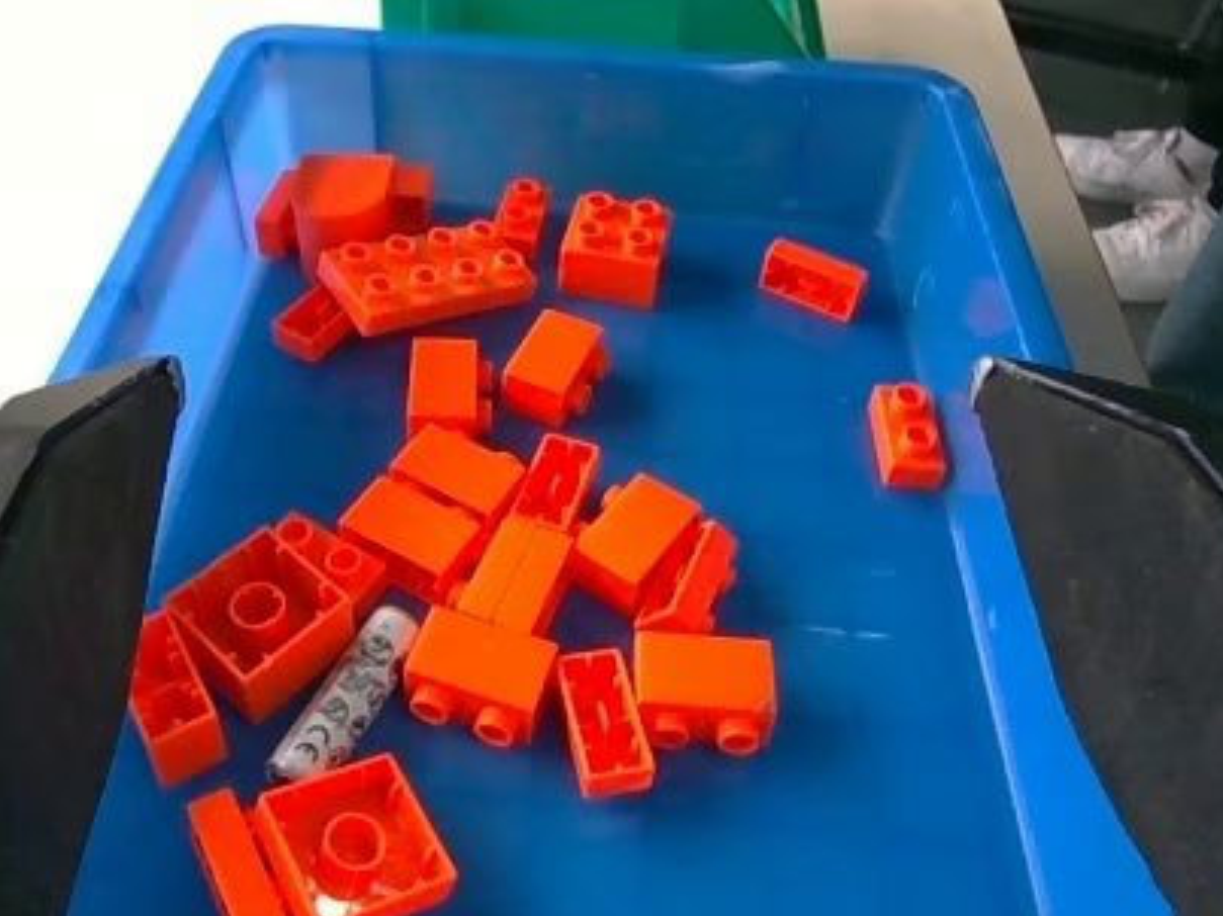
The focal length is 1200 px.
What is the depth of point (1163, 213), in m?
1.36
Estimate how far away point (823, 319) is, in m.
0.35
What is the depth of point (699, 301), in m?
0.35
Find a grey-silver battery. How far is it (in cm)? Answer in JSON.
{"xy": [332, 729], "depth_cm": 23.6}
